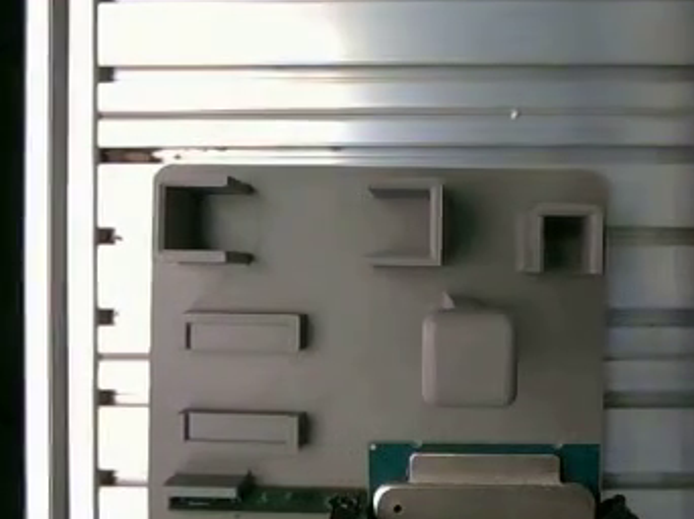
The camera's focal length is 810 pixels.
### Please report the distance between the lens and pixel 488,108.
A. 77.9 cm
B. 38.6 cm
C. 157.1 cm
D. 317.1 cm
B. 38.6 cm

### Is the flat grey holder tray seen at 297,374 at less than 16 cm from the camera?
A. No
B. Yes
A. No

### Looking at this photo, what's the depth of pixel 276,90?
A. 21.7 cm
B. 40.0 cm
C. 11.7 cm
B. 40.0 cm

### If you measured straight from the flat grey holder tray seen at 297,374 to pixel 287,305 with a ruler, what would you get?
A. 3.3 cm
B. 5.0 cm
A. 3.3 cm

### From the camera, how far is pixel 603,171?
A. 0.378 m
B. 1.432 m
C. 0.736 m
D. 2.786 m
A. 0.378 m

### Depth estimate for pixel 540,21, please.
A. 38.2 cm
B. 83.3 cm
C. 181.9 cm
A. 38.2 cm

